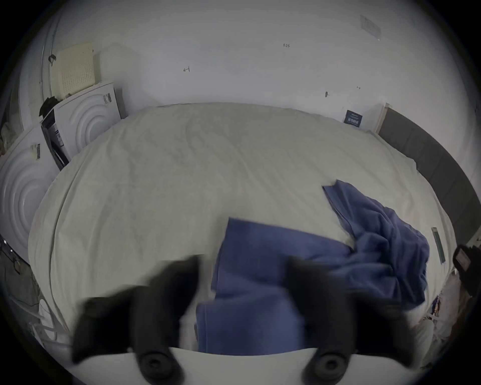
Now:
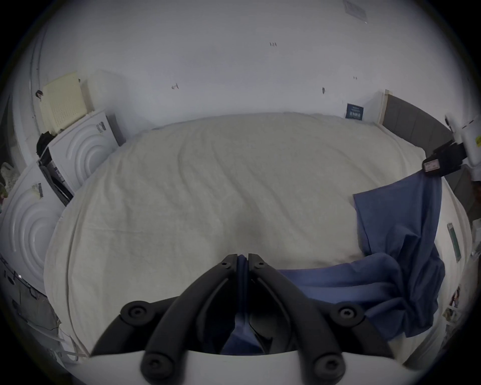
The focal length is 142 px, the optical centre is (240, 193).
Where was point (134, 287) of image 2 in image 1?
[127, 235]
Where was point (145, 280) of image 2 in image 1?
[141, 227]
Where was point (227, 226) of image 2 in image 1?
[229, 183]
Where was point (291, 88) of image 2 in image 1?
[297, 87]
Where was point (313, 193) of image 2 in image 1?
[307, 170]
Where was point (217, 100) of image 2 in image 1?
[225, 87]
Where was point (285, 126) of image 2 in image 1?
[287, 119]
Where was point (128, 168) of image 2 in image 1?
[133, 134]
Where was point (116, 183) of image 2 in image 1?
[119, 146]
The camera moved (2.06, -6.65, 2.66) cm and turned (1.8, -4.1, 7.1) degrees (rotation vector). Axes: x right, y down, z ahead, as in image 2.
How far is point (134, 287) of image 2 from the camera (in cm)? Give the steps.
In image 1: (127, 235)
Lens distortion: too large to triangulate
Estimated depth ~ 16.4 cm
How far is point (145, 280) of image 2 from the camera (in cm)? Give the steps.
In image 1: (141, 227)
Lens distortion: too large to triangulate
Estimated depth ~ 17.6 cm
